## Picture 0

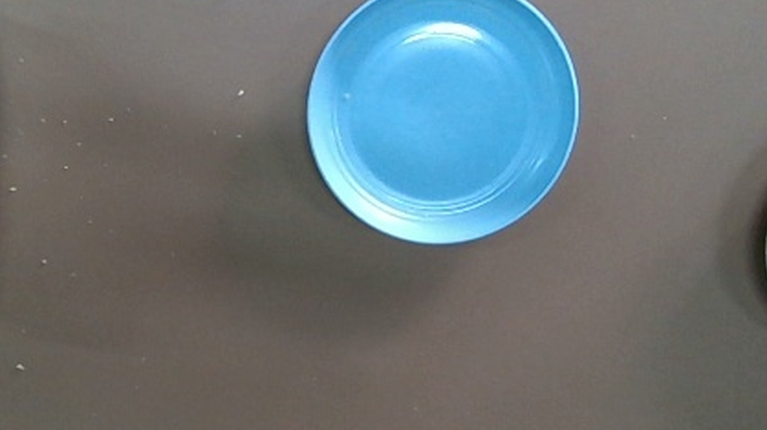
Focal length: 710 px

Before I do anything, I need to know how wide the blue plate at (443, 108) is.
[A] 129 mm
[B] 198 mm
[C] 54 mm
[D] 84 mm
B
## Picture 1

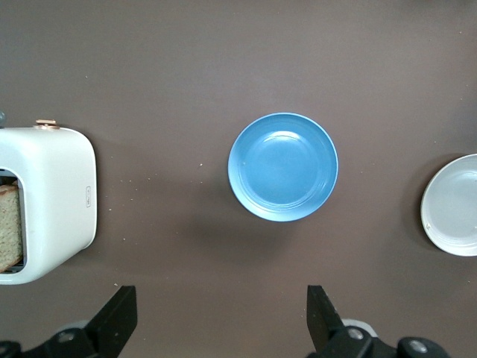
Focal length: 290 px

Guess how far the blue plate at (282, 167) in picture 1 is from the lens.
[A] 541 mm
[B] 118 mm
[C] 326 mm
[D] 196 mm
A
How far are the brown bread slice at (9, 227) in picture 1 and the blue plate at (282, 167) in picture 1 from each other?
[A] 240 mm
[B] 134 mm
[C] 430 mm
C
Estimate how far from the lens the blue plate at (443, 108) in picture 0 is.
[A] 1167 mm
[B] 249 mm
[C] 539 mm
C
